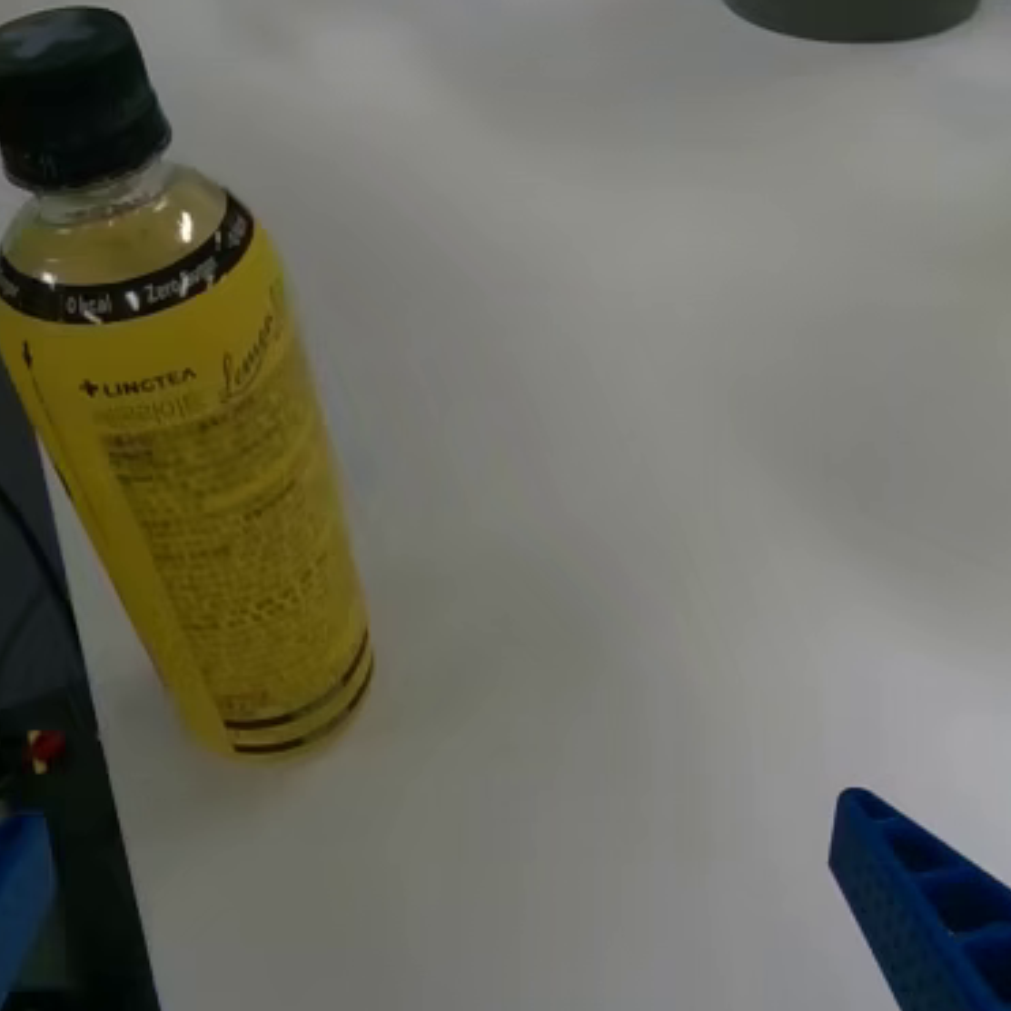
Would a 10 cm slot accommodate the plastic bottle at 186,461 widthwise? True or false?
True.
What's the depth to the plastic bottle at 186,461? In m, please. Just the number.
0.227
